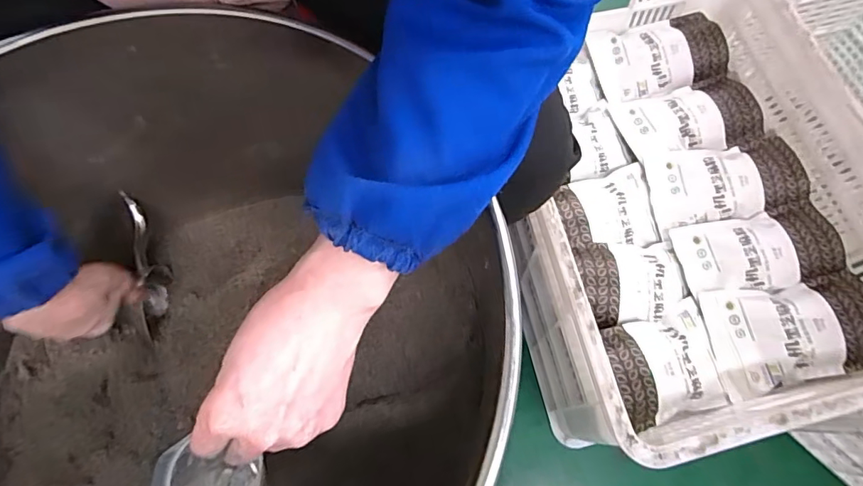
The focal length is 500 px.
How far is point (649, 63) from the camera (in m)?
0.788
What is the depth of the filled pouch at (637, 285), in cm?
64.4
